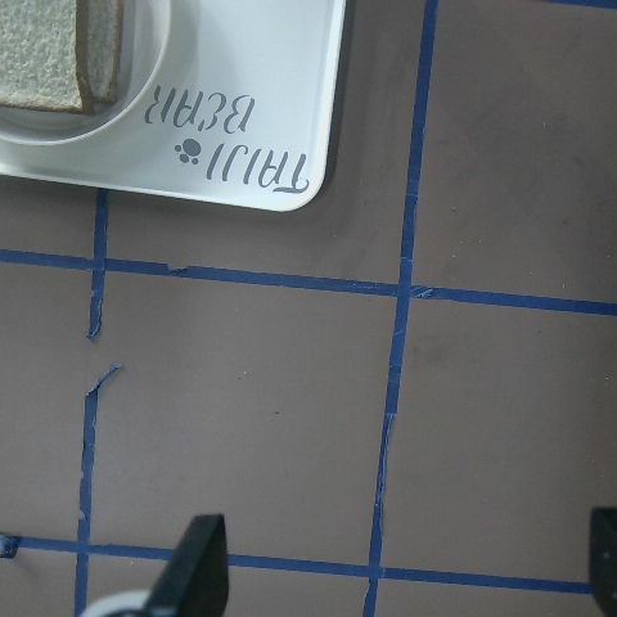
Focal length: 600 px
How much approach distance remains between the fingertips and the bread @ (30, 54)? Give it in metres. No need to be exact.
Answer: The along-axis distance from the fingertips to the bread @ (30, 54) works out to 0.29 m.
The bread @ (30, 54) is the target. How far do I shift sideways and vertically to align? Give it in metres. No need to be exact.
Answer: To aim the arm at the bread @ (30, 54), jog it 0.25 m left and 0.21 m up.
